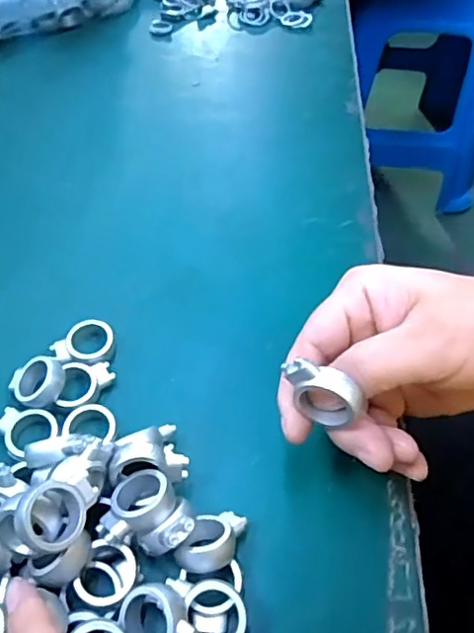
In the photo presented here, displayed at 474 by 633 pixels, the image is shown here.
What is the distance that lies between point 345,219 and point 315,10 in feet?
0.85

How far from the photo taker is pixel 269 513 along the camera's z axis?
0.26 meters

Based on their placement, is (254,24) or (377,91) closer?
(254,24)

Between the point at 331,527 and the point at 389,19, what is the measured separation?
1.12 meters

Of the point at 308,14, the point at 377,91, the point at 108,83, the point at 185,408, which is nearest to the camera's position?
the point at 185,408

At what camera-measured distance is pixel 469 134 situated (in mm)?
1308

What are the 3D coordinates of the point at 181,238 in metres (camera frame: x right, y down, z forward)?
(-0.036, -0.050, 0.371)

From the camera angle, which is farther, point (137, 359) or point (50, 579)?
point (137, 359)

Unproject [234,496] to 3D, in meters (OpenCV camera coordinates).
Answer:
(-0.002, 0.083, 0.266)

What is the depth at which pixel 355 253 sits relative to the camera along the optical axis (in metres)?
0.36

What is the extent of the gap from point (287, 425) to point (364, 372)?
0.04 meters

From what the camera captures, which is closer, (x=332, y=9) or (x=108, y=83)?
(x=108, y=83)

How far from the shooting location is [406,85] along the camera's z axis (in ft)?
5.17

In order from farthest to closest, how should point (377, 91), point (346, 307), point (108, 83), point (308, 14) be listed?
point (377, 91)
point (308, 14)
point (108, 83)
point (346, 307)

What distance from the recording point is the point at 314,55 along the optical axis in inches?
19.68

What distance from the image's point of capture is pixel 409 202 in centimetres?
141.3

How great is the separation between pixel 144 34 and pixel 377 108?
1.21 m

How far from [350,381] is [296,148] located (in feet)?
0.82

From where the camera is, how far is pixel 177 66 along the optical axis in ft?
1.59

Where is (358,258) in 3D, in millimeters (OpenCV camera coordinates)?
(74, -36, 360)

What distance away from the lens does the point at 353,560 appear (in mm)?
254

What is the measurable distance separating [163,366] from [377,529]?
13.0cm

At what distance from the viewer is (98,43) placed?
20.06 inches
